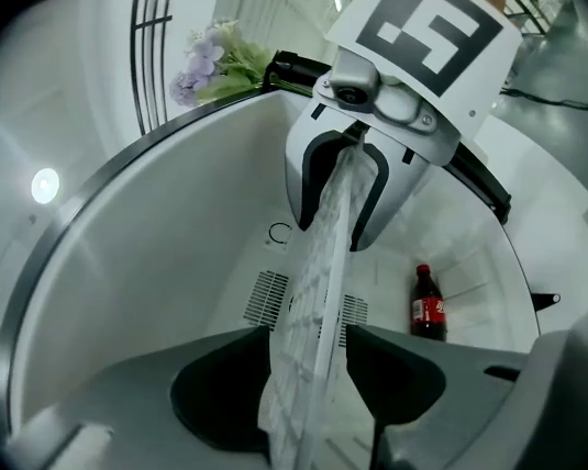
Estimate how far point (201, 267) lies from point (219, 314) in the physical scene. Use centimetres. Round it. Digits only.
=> 10
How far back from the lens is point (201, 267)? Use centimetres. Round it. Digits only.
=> 16
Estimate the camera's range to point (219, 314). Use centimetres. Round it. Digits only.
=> 21
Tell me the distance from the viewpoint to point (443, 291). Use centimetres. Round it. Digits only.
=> 24
